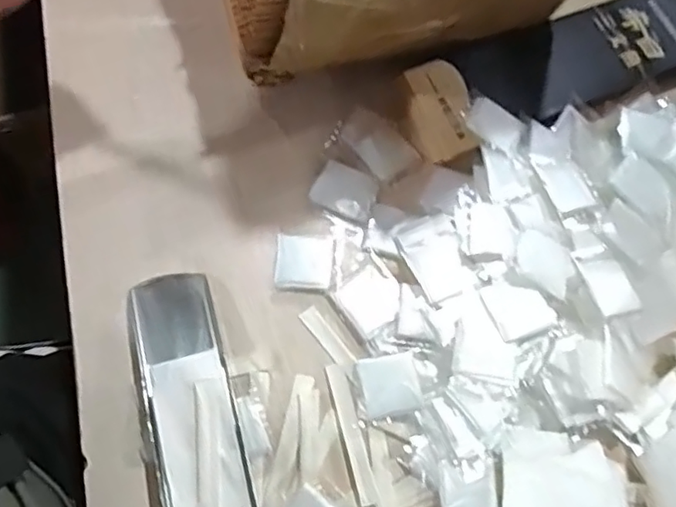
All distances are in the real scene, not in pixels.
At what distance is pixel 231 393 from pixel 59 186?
0.644 feet

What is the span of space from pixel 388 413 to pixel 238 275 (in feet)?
0.459

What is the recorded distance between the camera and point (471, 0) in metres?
0.428

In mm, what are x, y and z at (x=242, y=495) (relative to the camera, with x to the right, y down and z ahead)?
(-57, 143, 352)

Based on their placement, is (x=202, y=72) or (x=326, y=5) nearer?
(x=326, y=5)

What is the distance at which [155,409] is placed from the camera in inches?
14.42

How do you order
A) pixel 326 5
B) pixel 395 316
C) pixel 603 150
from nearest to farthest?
1. pixel 326 5
2. pixel 395 316
3. pixel 603 150

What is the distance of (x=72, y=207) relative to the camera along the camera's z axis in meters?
0.418

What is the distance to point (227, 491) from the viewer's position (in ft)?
1.150

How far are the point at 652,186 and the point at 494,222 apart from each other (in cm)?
13.2

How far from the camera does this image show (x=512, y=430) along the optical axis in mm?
401

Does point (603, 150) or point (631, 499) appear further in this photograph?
point (603, 150)

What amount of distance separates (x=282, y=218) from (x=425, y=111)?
0.440 ft

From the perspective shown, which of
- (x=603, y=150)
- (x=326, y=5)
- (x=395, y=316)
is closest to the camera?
(x=326, y=5)

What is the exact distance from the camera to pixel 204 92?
46.5 cm

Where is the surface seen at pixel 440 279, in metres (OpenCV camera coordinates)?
(0.070, 0.018, 0.422)

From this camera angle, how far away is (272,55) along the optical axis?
42.1 cm

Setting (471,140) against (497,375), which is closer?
(497,375)

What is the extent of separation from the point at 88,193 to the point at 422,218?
0.803 ft

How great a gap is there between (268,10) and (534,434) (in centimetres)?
32.7

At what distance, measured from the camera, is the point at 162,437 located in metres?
0.362

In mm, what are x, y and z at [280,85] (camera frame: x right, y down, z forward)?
(-46, -133, 474)

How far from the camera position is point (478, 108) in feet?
1.488
